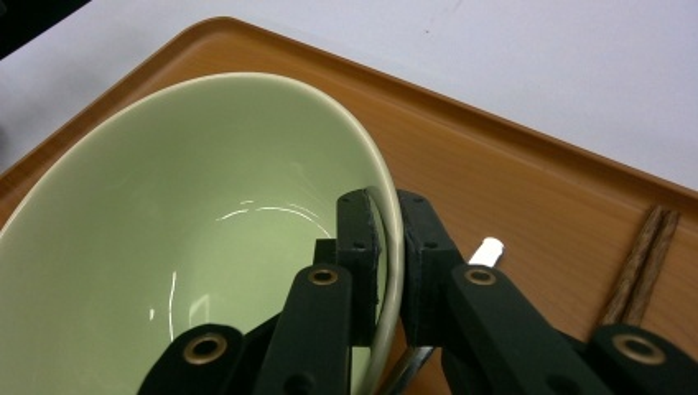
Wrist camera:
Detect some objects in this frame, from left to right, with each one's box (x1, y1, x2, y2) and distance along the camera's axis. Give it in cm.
brown wooden tray: [0, 18, 698, 357]; 15.3 cm
brown chopstick: [599, 206, 678, 326]; 13.2 cm

